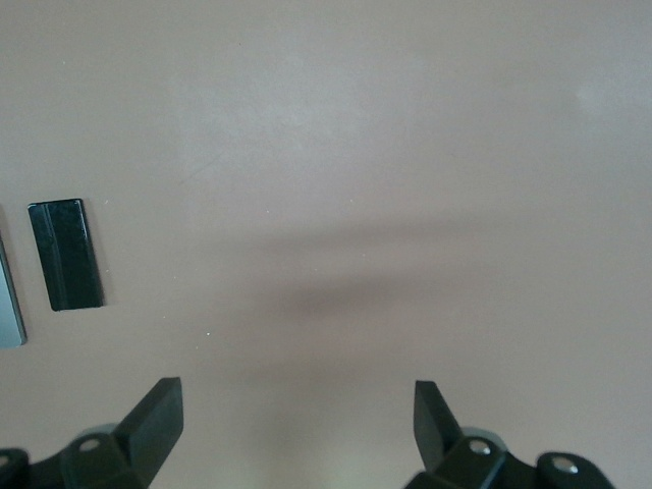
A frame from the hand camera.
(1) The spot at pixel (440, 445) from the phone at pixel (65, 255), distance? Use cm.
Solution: 60.8
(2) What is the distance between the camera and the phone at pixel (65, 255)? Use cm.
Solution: 56.1
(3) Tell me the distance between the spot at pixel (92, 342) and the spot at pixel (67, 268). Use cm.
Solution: 11.8
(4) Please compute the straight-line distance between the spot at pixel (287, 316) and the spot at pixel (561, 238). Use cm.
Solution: 41.9
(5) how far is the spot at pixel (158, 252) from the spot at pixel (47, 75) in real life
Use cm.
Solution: 27.1
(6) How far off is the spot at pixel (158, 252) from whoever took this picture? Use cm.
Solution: 56.5
